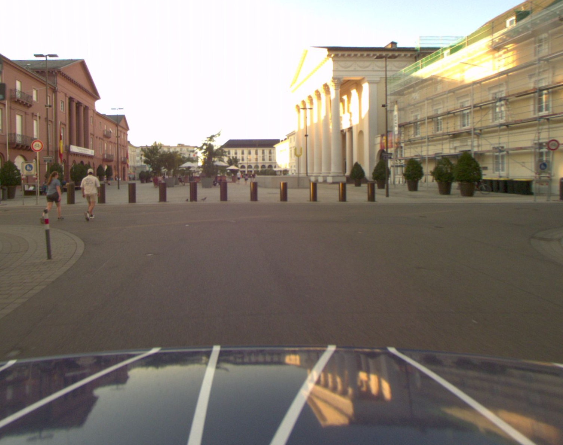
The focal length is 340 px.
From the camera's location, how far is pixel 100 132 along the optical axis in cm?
6192

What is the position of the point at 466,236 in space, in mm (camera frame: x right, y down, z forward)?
(4848, 276, 10580)

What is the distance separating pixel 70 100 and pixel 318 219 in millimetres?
52833

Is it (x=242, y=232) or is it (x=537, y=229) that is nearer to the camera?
(x=242, y=232)

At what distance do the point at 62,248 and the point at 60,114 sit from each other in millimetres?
47211

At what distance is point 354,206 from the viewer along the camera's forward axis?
17.4 meters

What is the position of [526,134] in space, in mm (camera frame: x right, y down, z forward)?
(17724, -6774, 28713)

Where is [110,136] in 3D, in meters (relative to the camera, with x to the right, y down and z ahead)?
(-38.09, -18.65, 67.99)

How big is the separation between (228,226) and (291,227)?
1962mm

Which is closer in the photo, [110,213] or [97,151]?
[110,213]

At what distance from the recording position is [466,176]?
25.0 metres

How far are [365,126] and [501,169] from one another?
972 inches

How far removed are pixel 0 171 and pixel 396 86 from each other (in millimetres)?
40671

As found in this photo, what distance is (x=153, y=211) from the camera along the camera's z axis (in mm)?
13344

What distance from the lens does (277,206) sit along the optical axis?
53.8ft

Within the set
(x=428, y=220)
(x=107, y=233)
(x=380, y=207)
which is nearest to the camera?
(x=107, y=233)

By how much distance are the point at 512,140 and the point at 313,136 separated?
34355 mm

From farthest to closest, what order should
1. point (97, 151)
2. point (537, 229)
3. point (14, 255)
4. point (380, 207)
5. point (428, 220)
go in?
1. point (97, 151)
2. point (380, 207)
3. point (428, 220)
4. point (537, 229)
5. point (14, 255)

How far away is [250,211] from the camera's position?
45.9 feet

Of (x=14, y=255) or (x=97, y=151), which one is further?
(x=97, y=151)

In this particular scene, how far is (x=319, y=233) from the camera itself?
397 inches

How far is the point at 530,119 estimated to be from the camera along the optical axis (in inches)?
1112

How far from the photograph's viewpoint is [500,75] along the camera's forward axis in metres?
28.9
